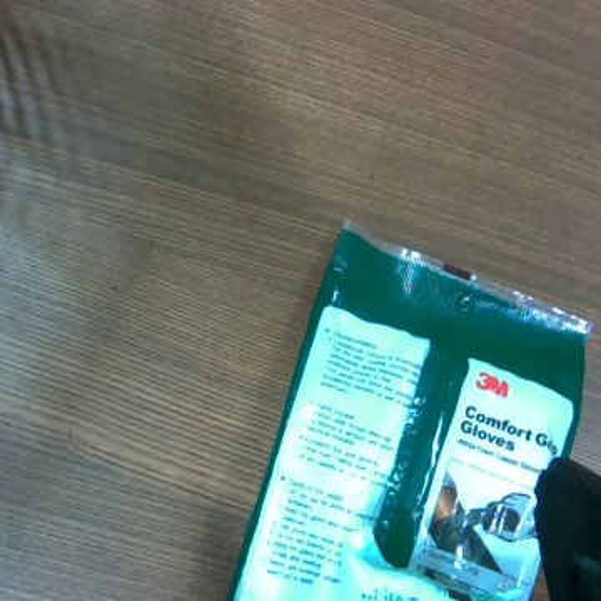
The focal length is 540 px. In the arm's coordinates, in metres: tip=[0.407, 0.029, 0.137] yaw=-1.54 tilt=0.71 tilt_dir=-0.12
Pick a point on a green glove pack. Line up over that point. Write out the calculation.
Green glove pack: at (433, 409)
Spot straight below the gripper: (210, 458)
Error right in the image ~ 0.098 m
Error up in the image ~ 0.022 m
Image right, in the arm's axes = (cos(yaw), sin(yaw)) = (cos(-1.54), sin(-1.54)) = (0.031, -1.000)
Image up, in the arm's axes = (-sin(yaw), cos(yaw)) = (1.000, 0.031)
Move = error right * image right + error up * image up = 0.098 * (0.031, -1.000) + 0.022 * (1.000, 0.031) = (0.025, -0.097) m
Target = tip + move = (0.407, 0.029) + (0.025, -0.097) = (0.432, -0.068) m
Distance to move = sqrt(0.025**2 + (-0.097)**2) = 0.100 m
Already lined up (within 0.02 m)? 0.100 >= 0.02, so no
